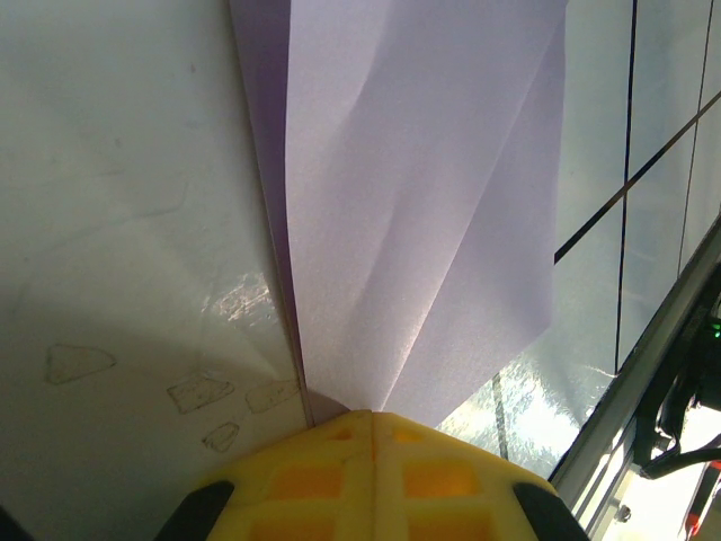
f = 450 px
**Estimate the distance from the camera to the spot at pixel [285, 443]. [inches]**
3.0 in

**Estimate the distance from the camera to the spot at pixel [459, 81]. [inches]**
3.6 in

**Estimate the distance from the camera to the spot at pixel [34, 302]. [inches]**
2.0 in

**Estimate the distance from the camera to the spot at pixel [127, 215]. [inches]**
2.2 in

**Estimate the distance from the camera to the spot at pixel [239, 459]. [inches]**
2.9 in

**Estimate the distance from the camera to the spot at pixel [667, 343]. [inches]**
11.3 in

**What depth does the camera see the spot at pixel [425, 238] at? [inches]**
3.8 in

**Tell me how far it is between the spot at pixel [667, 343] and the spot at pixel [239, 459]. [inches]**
12.1 in

